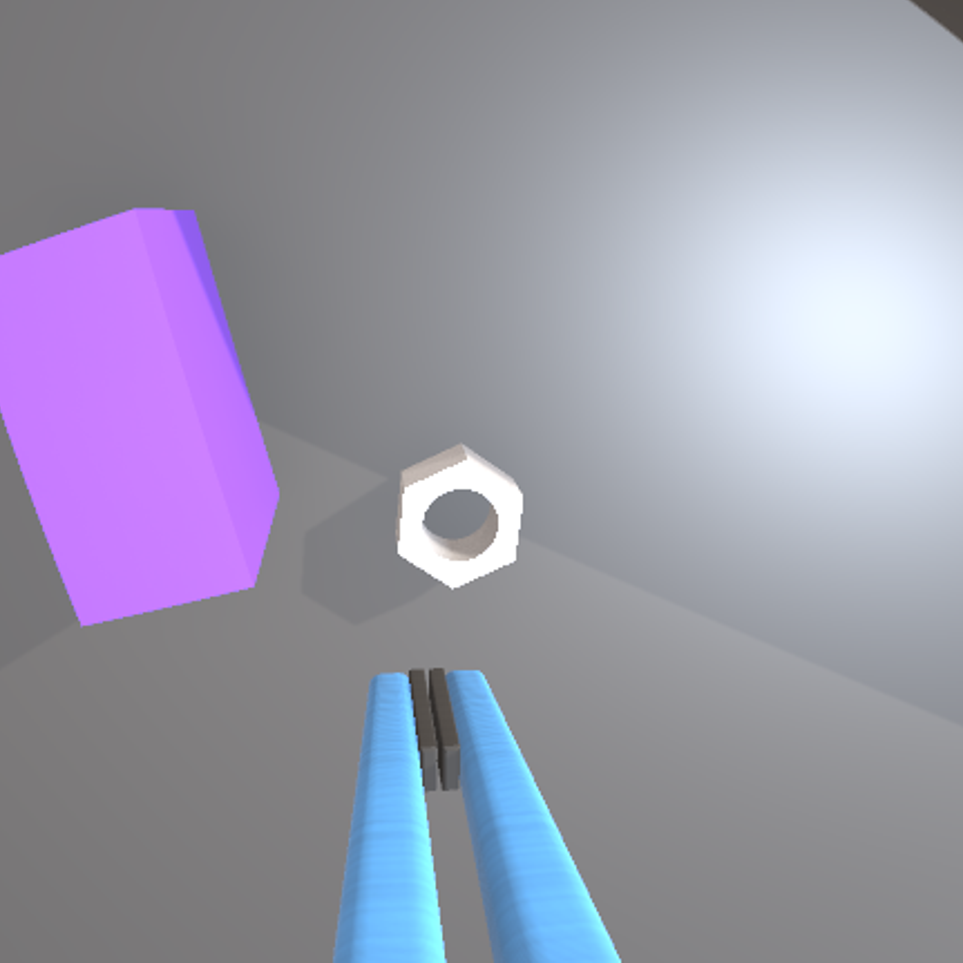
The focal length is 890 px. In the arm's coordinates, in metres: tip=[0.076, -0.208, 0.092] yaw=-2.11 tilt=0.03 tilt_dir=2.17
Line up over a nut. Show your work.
Nut: at (474, 546)
Where the gripper would land: (397, 478)
Offset right in the image ≈ 0.021 m
Offset up in the image ≈ -0.018 m
Image right, in the arm's axes = (cos(yaw), sin(yaw)) = (cos(-2.11), sin(-2.11)) = (-0.513, -0.858)
Image up, in the arm's axes = (-sin(yaw), cos(yaw)) = (0.858, -0.513)
Move = offset right * image right + offset up * image up = 0.021 * (-0.513, -0.858) + (-0.018) * (0.858, -0.513) = (-0.026, -0.009) m
New position = tip + move = (0.076, -0.208) + (-0.026, -0.009) = (0.050, -0.217) m
Distance to move = sqrt((-0.026)^2 + (-0.009)^2) = 0.028 m
Lined up before the move (within 0.02 m)? 0.028 >= 0.02, so no
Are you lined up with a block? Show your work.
Block: at (128, 412)
Where the gripper would land: (397, 478)
Offset right in the image ≈ -0.057 m
Offset up in the image ≈ 0.036 m
Image right, in the arm's axes = (cos(yaw), sin(yaw)) = (cos(-2.11), sin(-2.11)) = (-0.513, -0.858)
Image up, in the arm's axes = (-sin(yaw), cos(yaw)) = (0.858, -0.513)
Move = offset right * image right + offset up * image up = -0.057 * (-0.513, -0.858) + 0.036 * (0.858, -0.513) = (0.060, 0.030) m
New position = tip + move = (0.076, -0.208) + (0.060, 0.030) = (0.136, -0.178) m
Distance to move = sqrt(0.060^2 + 0.030^2) = 0.067 m
Lined up (within 0.02 m)? 0.067 >= 0.02, so no
